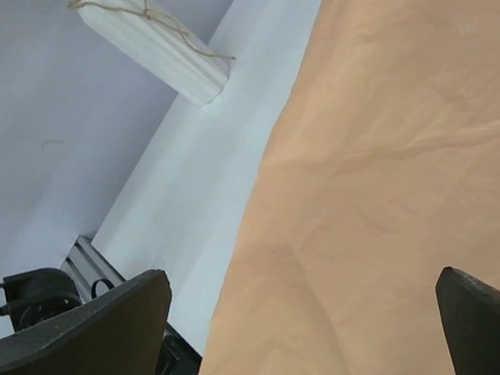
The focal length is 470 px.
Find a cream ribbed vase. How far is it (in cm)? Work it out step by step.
Position in the image: (146, 28)
Edge pixels: (125, 52), (162, 7)
Size in the image = √((162 − 125)² + (52 − 7)²) = 58 px
True size ≈ 7.7 cm
Depth = focal length × true size / size in the image = 470 × 7.7 / 58 = 62.4 cm
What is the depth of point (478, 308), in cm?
11.4
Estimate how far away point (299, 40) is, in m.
0.623
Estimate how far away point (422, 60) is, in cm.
44.8
